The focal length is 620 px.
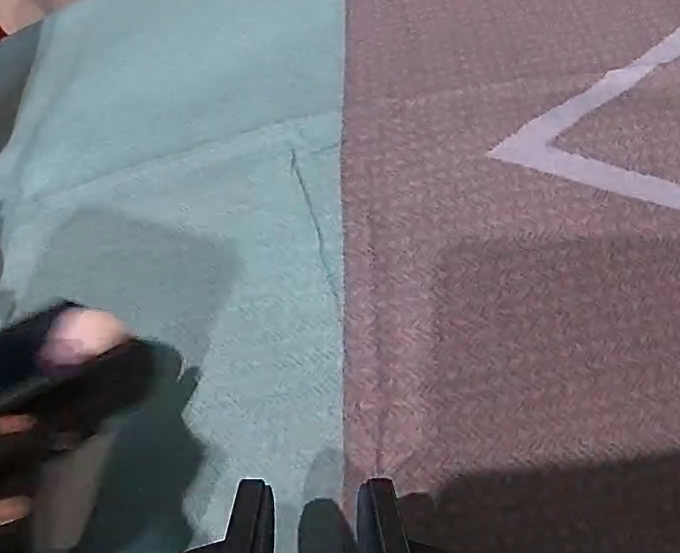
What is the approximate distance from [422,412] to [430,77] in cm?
12.3

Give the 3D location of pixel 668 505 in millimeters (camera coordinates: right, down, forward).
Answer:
(77, 51, 120)

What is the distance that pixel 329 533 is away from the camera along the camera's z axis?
0.459ft

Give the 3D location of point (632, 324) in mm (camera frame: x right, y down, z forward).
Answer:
(75, 11, 145)

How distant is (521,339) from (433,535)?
0.054m

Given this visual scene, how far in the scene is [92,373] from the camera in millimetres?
139

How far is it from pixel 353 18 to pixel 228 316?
0.470 ft

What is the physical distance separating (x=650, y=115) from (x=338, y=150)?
0.344 ft

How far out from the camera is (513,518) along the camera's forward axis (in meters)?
0.130

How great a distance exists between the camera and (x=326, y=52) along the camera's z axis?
0.238 meters

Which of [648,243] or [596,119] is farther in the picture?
[596,119]

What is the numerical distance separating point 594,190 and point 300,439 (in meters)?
0.110

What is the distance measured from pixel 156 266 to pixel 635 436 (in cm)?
15.8

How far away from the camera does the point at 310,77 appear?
0.231m

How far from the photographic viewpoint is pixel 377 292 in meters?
0.172

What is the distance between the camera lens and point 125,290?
7.97 inches

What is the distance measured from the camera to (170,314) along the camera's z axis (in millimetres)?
191

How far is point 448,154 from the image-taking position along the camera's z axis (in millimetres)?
190

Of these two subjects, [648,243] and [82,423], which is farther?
[648,243]

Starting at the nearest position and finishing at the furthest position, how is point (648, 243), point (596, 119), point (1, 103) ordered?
point (648, 243)
point (596, 119)
point (1, 103)

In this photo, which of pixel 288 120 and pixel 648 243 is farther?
pixel 288 120

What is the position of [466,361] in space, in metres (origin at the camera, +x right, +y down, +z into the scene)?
(0.032, 0.021, 0.154)

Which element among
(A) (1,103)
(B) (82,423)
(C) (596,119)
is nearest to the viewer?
(B) (82,423)
